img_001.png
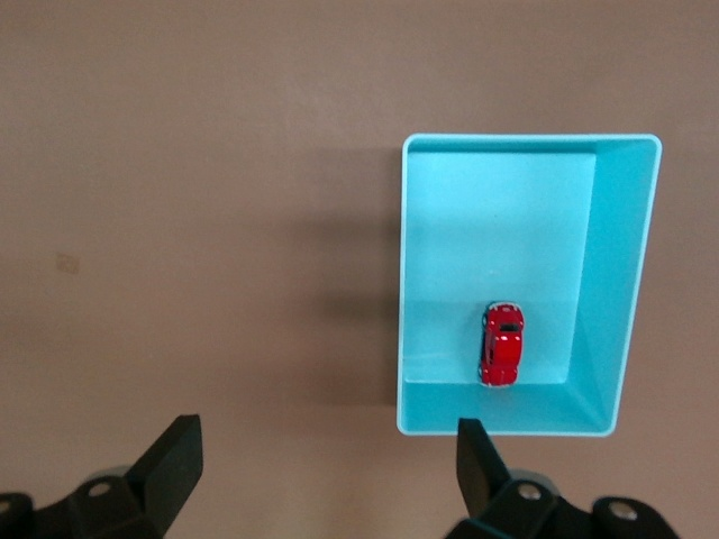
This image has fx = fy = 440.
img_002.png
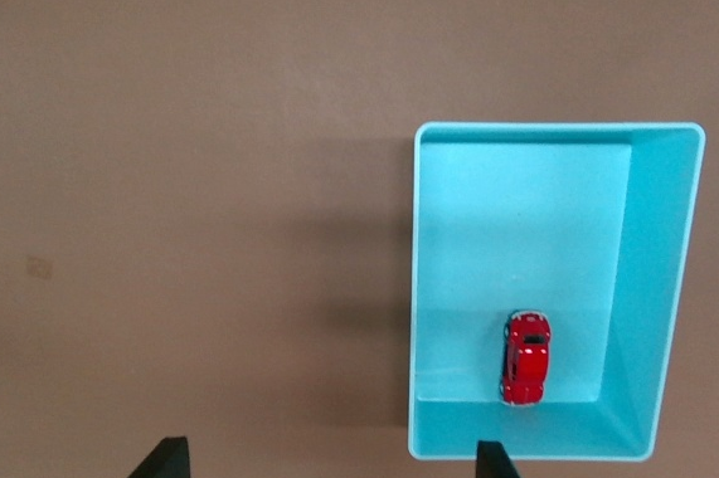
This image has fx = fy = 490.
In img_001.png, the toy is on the right.
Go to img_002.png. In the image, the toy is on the right.
